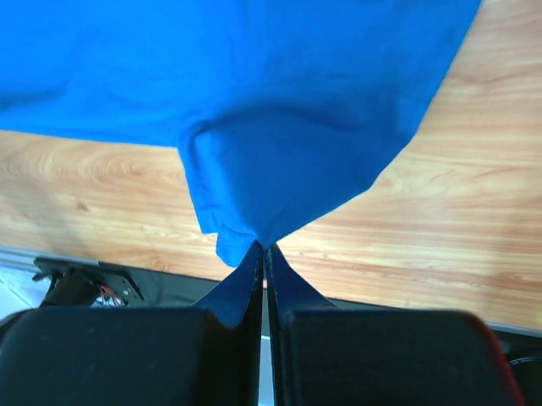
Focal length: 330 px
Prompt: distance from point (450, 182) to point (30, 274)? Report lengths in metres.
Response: 0.713 metres.

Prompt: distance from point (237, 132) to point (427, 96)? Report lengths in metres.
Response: 0.133 metres.

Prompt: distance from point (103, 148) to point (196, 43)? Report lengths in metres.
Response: 0.161 metres.

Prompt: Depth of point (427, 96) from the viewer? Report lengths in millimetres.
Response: 200 millimetres.

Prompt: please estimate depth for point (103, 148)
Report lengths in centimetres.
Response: 32.1 centimetres.

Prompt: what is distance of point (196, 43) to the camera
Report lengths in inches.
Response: 8.8 inches.

